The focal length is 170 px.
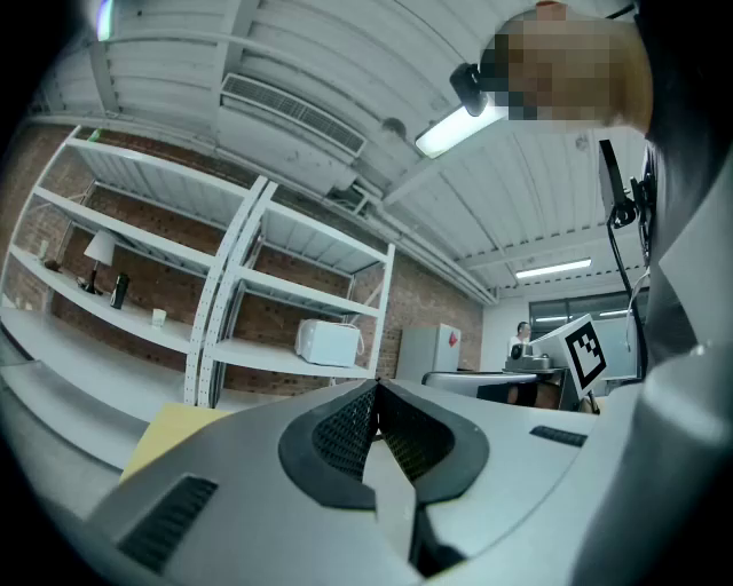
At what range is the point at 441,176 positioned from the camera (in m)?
1.544

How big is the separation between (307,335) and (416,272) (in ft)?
6.504

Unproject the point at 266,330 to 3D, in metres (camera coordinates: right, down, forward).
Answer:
(-0.921, 0.316, 1.346)

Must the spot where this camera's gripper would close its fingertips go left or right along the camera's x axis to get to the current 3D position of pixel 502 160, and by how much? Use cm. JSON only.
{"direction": "right", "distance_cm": 118.2}

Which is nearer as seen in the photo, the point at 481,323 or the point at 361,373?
the point at 361,373

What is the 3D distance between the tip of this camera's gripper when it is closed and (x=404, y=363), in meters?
2.048

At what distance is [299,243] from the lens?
1.336 m

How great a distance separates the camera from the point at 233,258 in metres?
0.735

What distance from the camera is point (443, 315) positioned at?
2866 mm

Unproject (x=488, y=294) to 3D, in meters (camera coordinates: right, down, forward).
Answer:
(2.404, 0.021, 3.247)

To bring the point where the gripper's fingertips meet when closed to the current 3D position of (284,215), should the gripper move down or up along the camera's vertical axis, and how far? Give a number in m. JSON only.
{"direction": "up", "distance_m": 0.524}

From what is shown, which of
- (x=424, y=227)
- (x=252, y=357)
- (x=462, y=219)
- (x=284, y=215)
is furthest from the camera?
(x=424, y=227)

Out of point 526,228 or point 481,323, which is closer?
point 526,228

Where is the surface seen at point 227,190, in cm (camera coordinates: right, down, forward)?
(-81.2, -57.7, 71.5)

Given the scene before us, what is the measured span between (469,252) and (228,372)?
353.4cm

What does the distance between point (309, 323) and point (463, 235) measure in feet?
7.933

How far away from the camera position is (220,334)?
1054 mm

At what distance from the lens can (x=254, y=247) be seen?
1290 millimetres

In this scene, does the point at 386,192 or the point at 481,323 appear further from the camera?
the point at 481,323

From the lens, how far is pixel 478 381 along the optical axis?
0.408 ft

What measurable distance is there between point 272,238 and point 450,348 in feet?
6.985

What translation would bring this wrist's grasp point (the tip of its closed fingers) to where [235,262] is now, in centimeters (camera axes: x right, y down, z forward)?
(-70.7, -21.2, 63.2)

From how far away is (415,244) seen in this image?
2.208m

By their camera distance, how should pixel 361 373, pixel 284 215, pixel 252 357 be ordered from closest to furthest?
pixel 252 357 < pixel 284 215 < pixel 361 373

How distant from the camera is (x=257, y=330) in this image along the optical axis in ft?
4.267

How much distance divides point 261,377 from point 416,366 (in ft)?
5.084

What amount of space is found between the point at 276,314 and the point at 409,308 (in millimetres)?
1674
